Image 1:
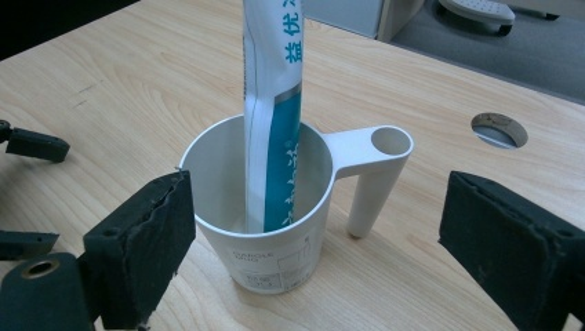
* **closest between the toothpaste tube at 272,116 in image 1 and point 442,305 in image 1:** The toothpaste tube at 272,116 in image 1.
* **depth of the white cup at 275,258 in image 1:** 14.3 centimetres.
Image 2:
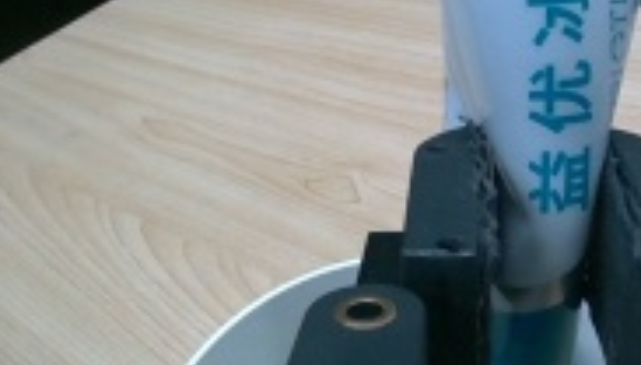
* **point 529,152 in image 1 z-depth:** 26.9 centimetres.
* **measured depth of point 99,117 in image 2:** 44.1 centimetres.
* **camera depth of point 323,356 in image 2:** 6.7 centimetres.
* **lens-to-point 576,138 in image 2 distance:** 8.7 centimetres.
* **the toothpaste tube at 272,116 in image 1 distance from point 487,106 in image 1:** 27.9 centimetres.
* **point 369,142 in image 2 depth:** 35.5 centimetres.
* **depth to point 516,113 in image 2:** 8.8 centimetres.
